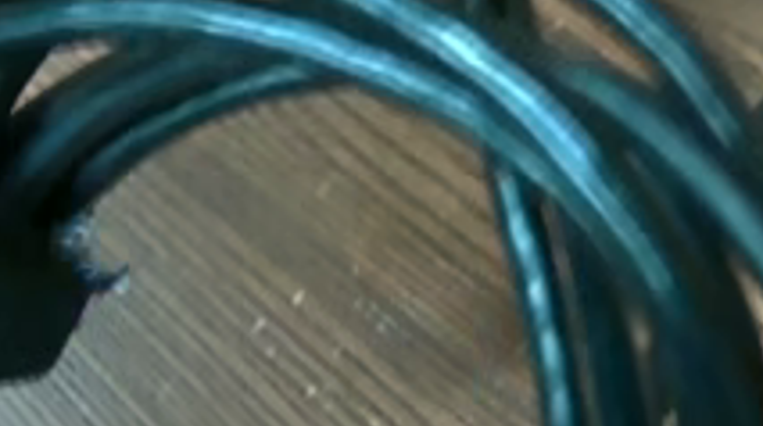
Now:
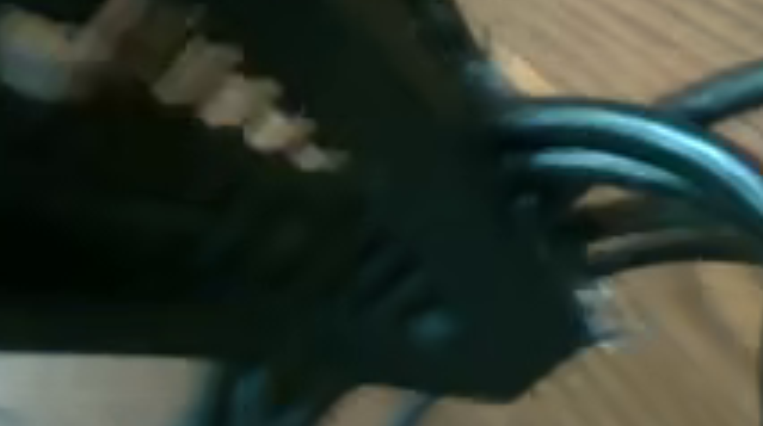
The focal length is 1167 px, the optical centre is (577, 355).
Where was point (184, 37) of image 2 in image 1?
moved
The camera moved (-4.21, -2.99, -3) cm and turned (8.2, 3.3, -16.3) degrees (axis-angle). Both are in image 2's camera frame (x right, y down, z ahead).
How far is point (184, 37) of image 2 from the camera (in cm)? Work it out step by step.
Match in image 1: it moved, so can't triangulate
Depth by eye ≈ 8.5 cm
